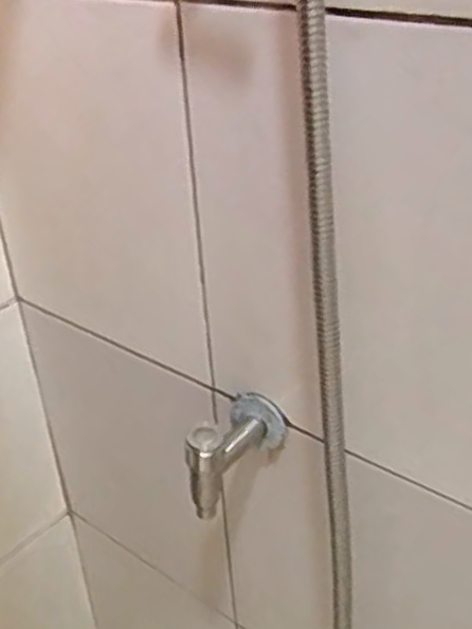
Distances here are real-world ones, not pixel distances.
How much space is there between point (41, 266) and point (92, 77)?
0.22 meters

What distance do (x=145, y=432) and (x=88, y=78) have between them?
33.5 centimetres

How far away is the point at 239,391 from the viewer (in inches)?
23.26

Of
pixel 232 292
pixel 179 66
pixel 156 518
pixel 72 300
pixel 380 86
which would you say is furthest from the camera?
pixel 156 518

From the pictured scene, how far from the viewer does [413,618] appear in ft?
1.92

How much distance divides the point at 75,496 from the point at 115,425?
0.18 metres

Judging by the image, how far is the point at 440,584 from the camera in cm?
54.6

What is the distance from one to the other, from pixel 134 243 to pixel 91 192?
0.185ft

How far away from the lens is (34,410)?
32.18 inches

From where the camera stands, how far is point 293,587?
2.296ft

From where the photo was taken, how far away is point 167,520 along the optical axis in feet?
2.53

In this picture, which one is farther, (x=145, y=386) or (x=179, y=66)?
(x=145, y=386)

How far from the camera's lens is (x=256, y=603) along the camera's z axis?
731 millimetres

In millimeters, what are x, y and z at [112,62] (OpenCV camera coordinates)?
(-86, -176, 520)

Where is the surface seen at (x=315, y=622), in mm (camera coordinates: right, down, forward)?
(75, 287, 697)

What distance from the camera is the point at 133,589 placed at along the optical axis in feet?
2.95

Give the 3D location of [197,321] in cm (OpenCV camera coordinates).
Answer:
(-3.1, 0.6, 59.3)

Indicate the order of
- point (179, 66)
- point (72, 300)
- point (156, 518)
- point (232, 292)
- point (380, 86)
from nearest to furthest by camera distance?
1. point (380, 86)
2. point (179, 66)
3. point (232, 292)
4. point (72, 300)
5. point (156, 518)

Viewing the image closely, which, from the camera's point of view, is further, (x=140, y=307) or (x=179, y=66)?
(x=140, y=307)

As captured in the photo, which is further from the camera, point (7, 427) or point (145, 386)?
point (7, 427)

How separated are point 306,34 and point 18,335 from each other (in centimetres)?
52.5

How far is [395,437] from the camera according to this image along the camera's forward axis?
0.50 metres

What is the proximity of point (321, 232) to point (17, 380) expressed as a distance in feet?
1.63
